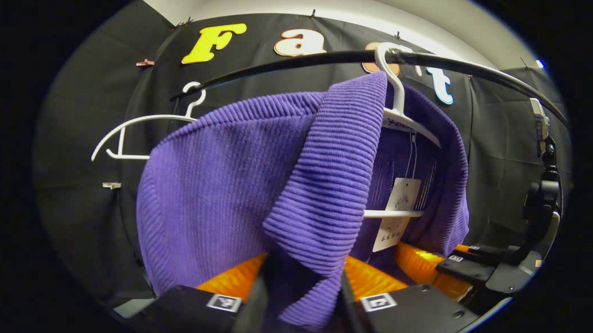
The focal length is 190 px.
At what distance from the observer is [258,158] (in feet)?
0.355

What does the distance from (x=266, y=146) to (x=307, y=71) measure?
2.303ft

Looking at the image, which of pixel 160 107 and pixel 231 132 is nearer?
pixel 231 132

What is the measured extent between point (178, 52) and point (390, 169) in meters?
1.115

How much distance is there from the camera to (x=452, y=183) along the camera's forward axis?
0.119 m

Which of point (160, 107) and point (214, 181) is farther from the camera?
point (160, 107)

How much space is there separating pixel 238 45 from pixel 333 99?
2.822ft

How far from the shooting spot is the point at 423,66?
0.119 metres

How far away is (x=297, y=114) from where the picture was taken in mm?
107

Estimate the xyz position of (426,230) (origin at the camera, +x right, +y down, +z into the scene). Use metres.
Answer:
(0.135, 0.075, 0.143)

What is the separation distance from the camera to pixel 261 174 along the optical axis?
10.9 cm

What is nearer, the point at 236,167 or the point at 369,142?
the point at 369,142

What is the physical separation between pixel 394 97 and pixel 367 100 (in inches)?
2.36

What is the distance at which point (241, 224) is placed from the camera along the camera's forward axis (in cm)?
11.1

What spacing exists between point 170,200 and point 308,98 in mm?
118

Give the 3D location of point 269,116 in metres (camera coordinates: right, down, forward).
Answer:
(-0.017, -0.035, 0.108)

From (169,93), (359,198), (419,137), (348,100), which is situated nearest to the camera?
(359,198)

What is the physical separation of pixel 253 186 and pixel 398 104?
138 mm

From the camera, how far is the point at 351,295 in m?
0.067

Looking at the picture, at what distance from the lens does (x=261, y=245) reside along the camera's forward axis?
116 mm

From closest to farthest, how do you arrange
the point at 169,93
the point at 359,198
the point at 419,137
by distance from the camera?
the point at 359,198
the point at 419,137
the point at 169,93

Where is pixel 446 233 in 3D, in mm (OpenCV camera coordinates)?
(138, 69, 113)

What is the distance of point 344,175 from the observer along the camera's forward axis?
0.261 feet
